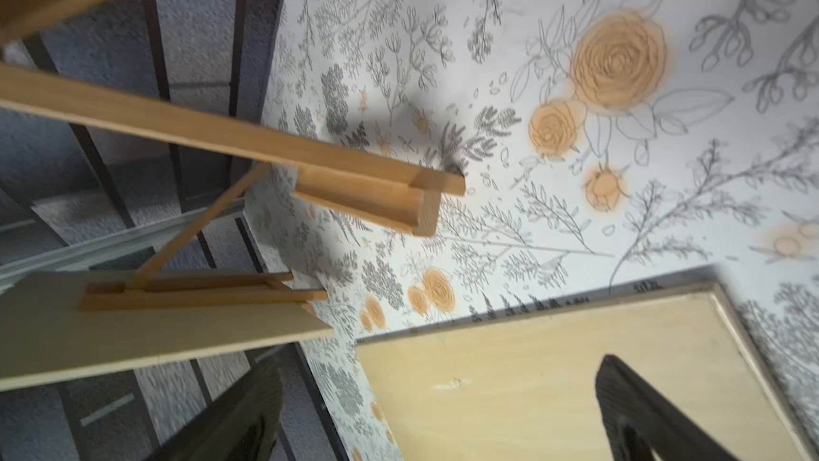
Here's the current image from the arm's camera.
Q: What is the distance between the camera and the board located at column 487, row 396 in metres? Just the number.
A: 0.273
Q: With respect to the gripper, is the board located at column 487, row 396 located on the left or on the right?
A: right
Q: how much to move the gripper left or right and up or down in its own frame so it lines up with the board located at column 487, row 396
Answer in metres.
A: 0.042 to the right, 0.180 down
